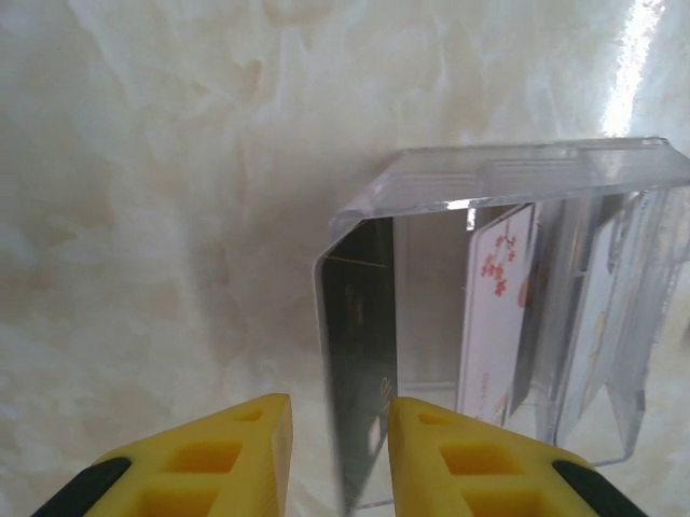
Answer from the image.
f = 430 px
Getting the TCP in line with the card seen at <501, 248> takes 4.3 cm right and 2.5 cm up.
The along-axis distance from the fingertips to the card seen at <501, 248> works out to 3.5 cm.
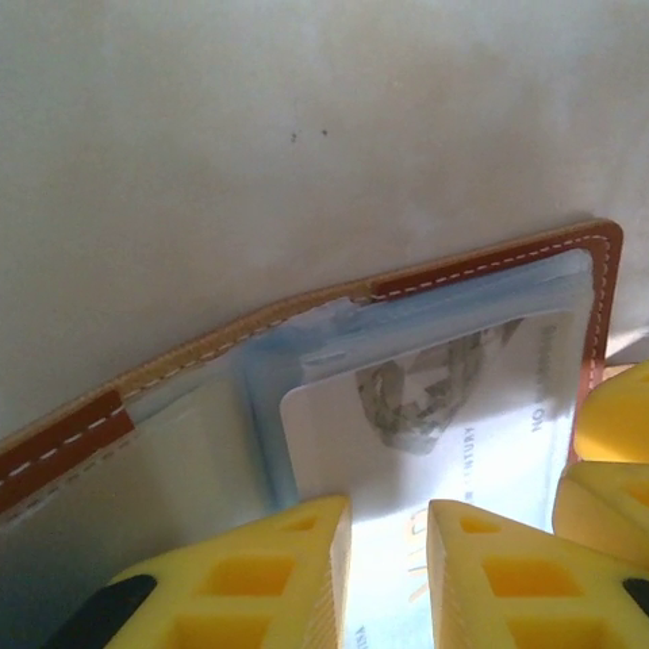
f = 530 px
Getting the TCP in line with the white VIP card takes 1.3 cm right and 1.6 cm up.
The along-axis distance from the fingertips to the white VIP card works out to 1.0 cm.
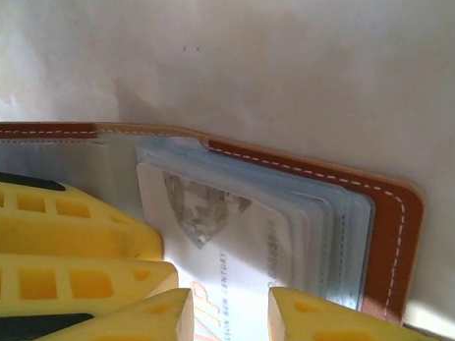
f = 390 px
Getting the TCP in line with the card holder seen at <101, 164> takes 4.3 cm left and 1.4 cm up.
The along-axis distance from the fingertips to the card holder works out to 4.8 cm.
